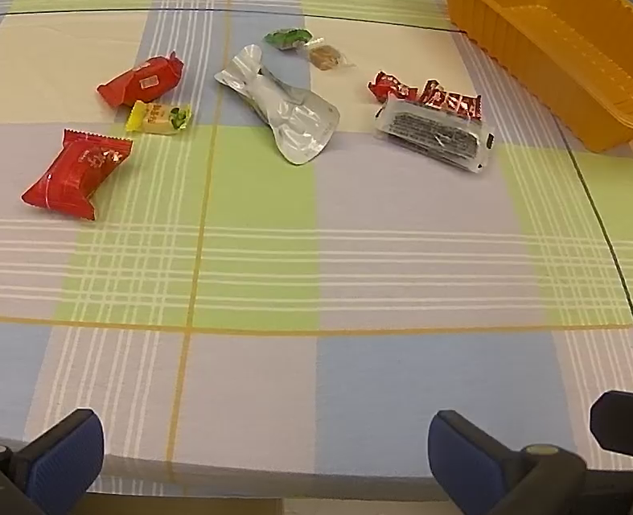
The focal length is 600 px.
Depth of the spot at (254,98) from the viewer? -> It's about 43.3 centimetres away.
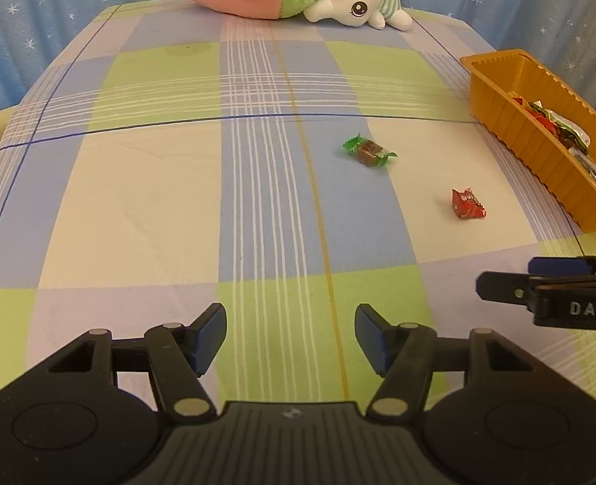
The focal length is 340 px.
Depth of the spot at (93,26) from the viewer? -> It's about 43.5 centimetres away.
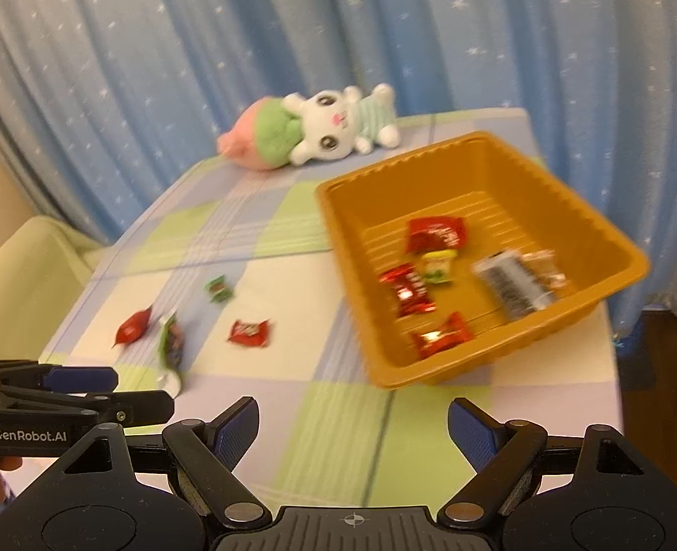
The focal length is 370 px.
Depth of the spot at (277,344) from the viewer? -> It's about 35.4 centimetres away.
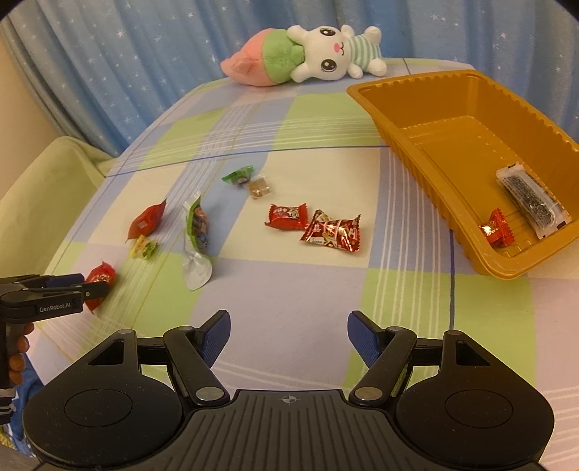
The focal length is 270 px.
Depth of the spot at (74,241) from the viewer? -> It's about 39.4 centimetres away.
